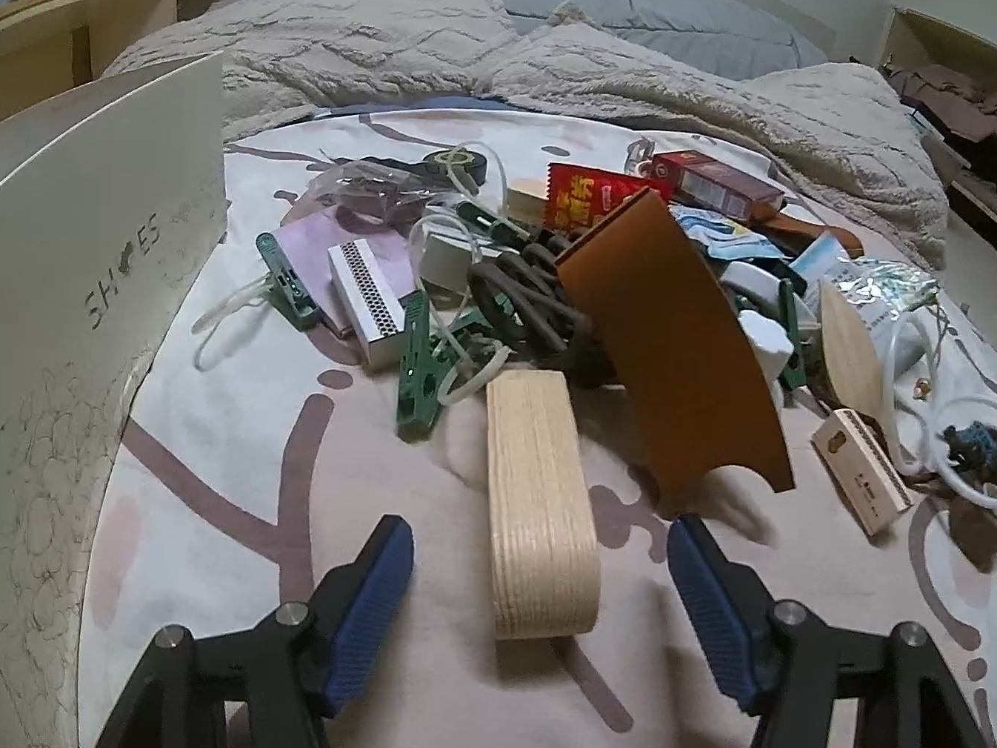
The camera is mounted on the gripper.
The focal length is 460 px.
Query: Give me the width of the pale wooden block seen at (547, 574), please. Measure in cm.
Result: I'd put it at 2.4 cm.
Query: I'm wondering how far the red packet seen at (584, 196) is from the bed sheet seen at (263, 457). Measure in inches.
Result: The distance is about 7.3 in.
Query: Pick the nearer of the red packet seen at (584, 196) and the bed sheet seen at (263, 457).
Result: Looks like the bed sheet.
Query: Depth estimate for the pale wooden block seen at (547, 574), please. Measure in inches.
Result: Roughly 3.8 in.
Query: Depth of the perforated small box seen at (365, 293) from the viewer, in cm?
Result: Close to 17.2 cm.
